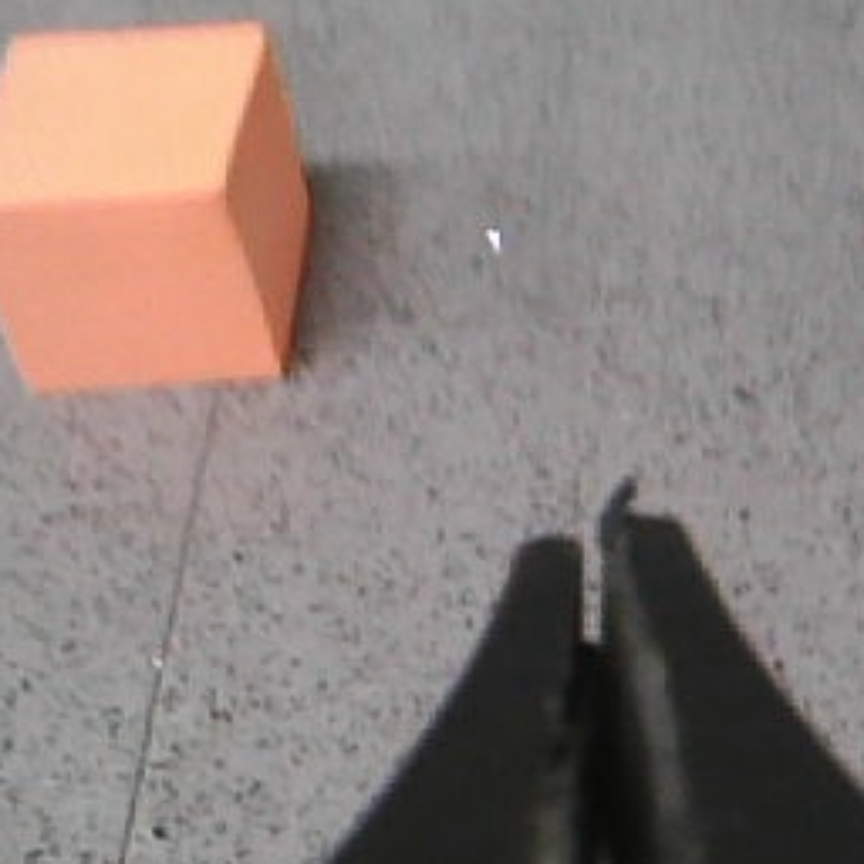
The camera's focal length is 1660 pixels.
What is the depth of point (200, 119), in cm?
37.4
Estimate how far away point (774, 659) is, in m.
0.33
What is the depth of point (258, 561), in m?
0.36
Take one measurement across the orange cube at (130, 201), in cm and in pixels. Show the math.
Actual span ~ 8.4 cm
Endpoints: (119, 31), (143, 384)
Span in the image = sqrt((143 - 119)**2 + (384 - 31)**2) = 354 px
